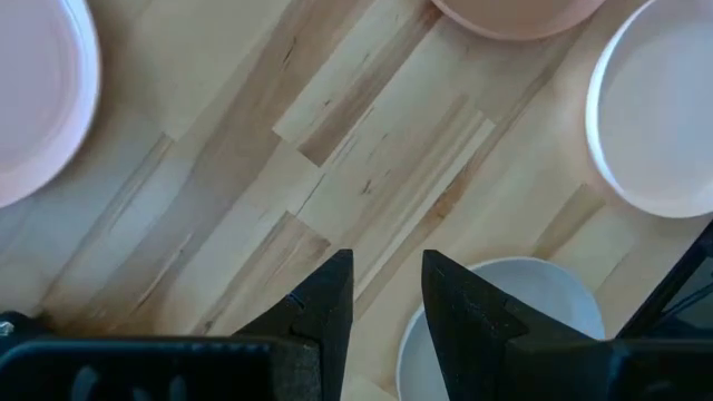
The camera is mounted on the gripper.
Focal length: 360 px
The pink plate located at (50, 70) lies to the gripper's left.
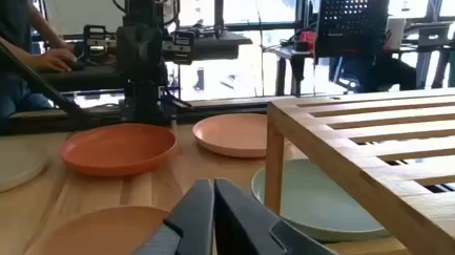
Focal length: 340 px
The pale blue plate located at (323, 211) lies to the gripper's right.
